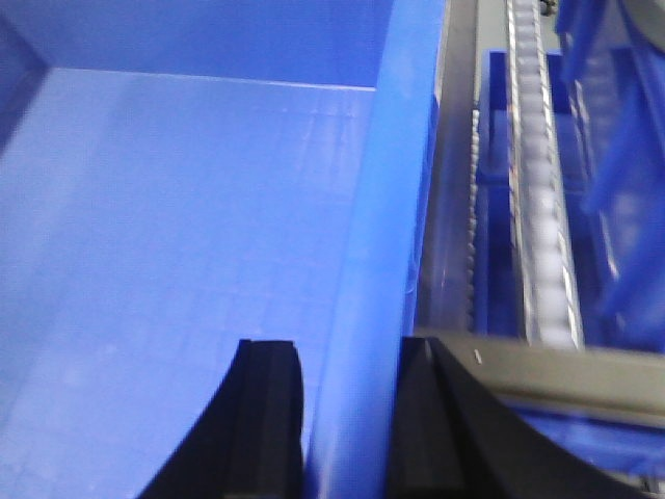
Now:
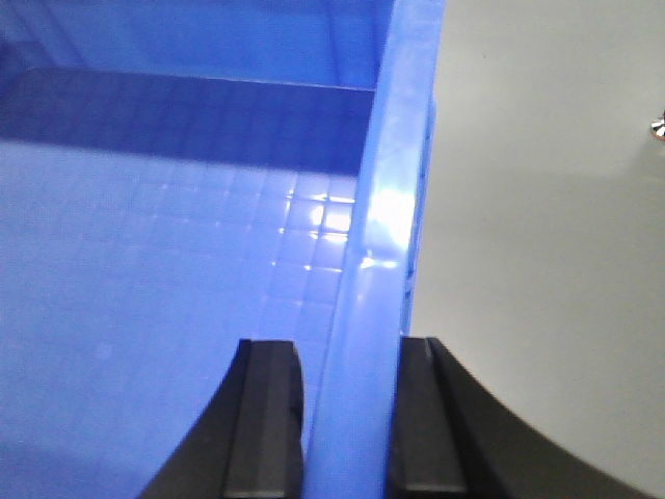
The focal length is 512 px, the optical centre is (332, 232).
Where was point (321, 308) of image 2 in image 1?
[321, 307]
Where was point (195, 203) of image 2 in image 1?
[195, 202]
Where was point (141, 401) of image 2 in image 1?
[140, 399]
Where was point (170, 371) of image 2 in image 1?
[170, 369]
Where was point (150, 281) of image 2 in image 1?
[149, 279]
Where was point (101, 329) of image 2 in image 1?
[100, 327]
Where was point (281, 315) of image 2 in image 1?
[280, 314]
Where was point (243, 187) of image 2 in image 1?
[243, 186]
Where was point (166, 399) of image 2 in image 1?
[165, 397]
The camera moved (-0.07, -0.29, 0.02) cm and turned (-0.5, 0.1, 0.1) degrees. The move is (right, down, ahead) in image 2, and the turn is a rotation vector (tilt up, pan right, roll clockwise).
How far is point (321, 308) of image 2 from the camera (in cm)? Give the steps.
In image 1: (321, 307)
Lens distortion: small
Without the rotation = (321, 307) rotated by (0.5, -0.1, -0.1) degrees = (320, 302)
Disparity in y = 302 - 308 = -6 px, too small to triangulate
Depth by eye ~ 28.6 cm
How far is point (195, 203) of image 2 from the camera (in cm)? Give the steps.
In image 1: (195, 202)
Lens distortion: small
Without the rotation = (195, 202) rotated by (0.5, -0.1, -0.1) degrees = (194, 198)
Disparity in y = 198 - 203 = -5 px, too small to triangulate
Depth by eye ~ 31.8 cm
